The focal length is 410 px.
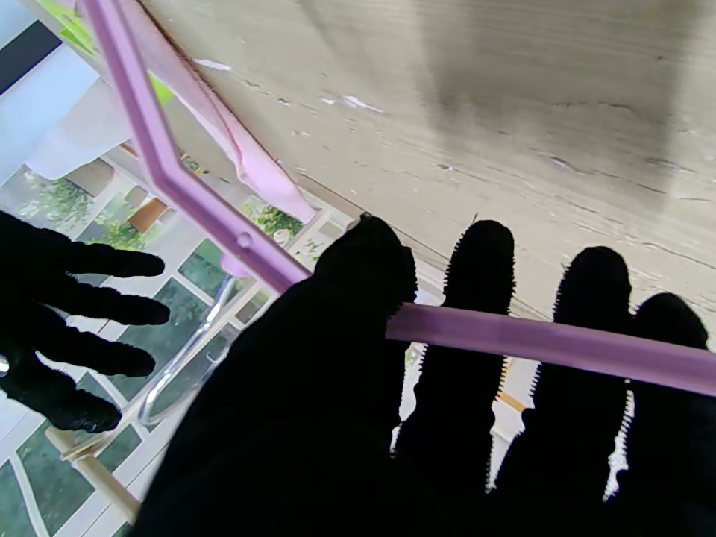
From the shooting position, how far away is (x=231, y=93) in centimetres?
34.8

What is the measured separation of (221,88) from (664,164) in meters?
0.331

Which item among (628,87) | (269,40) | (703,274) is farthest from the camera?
(269,40)

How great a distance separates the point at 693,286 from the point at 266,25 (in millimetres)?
260

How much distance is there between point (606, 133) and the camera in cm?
14.4

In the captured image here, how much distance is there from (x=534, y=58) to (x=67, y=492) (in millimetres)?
838

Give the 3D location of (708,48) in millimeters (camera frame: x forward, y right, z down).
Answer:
(101, 94, -60)

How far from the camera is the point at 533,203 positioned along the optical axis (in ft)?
0.683

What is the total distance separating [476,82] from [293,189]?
12.41 inches

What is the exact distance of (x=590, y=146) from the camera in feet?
0.506

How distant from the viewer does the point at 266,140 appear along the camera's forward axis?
0.384 m

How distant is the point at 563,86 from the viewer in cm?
14.0

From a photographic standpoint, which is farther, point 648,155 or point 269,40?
point 269,40

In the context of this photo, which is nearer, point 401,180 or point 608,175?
point 608,175

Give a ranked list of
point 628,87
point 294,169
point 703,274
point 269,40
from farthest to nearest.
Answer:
point 294,169
point 269,40
point 703,274
point 628,87

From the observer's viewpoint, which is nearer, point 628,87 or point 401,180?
point 628,87

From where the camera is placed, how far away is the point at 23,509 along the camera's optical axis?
0.663 m

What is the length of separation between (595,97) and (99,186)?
101.2cm

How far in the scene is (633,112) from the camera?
0.131 meters

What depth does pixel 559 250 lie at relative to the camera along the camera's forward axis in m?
0.228

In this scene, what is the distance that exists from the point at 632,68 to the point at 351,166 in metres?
0.217

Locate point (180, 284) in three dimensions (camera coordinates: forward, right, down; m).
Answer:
(0.802, -0.333, 0.030)

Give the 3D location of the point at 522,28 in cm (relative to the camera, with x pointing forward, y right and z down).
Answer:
(13.3, 5.6, -8.1)
